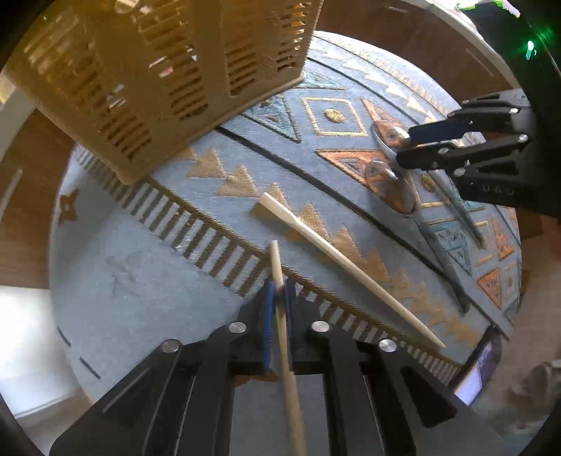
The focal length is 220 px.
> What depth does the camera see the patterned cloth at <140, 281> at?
Estimated at 12.2 cm.
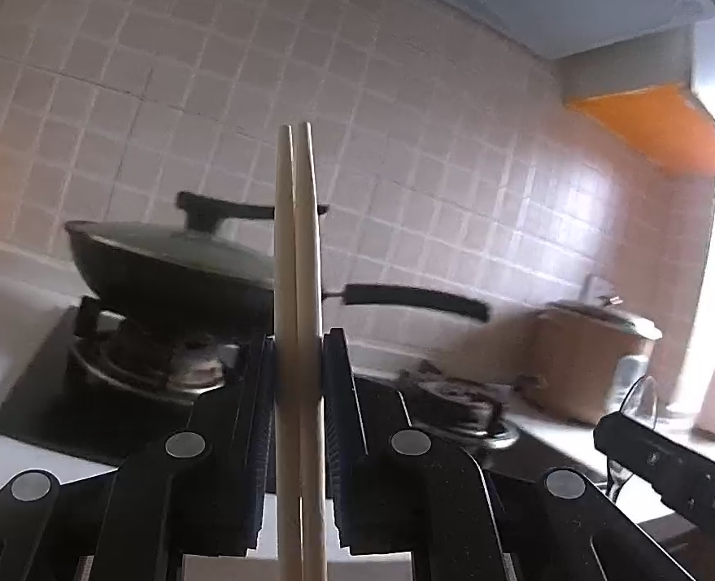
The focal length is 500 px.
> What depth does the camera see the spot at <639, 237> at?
Estimated at 126.5 cm.
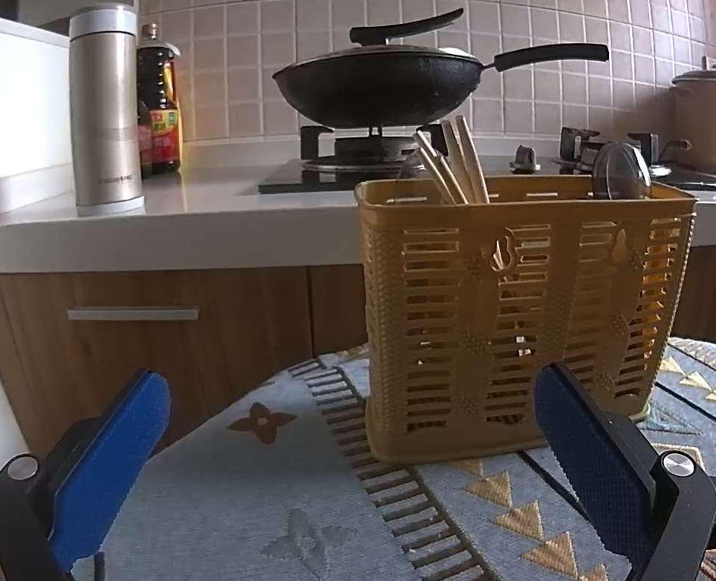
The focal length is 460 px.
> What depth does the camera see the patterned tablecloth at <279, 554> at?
Estimated at 18.6 cm.
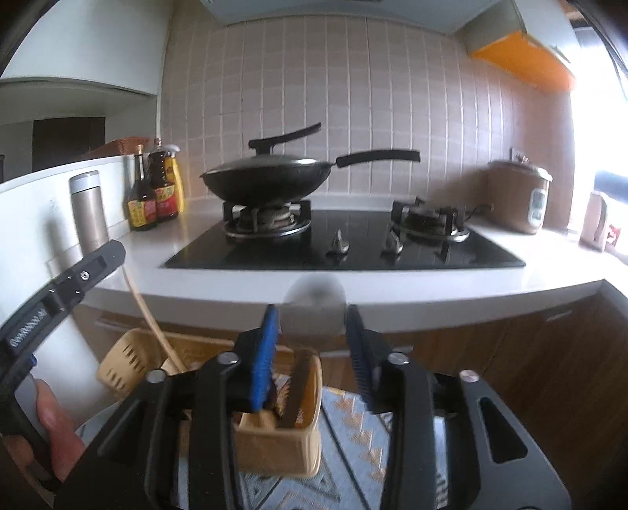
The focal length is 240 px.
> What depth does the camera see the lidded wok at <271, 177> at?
Estimated at 42.4 cm.
